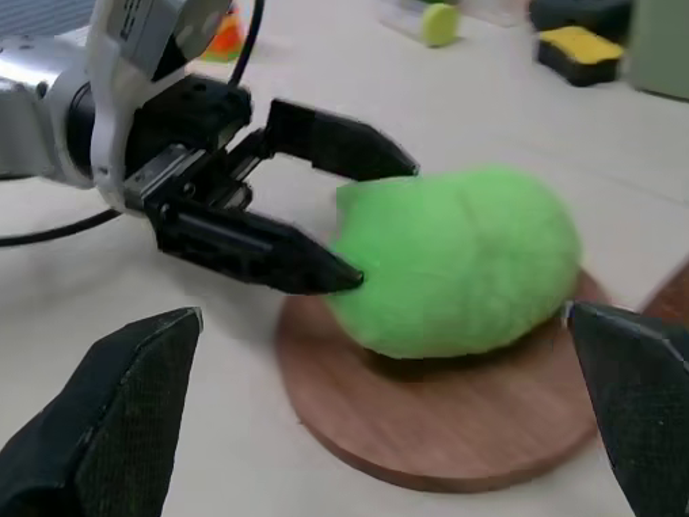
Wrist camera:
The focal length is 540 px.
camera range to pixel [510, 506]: 16.9 centimeters.
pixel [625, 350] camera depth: 8.4 centimeters.
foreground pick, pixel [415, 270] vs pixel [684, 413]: Pixel [684, 413].
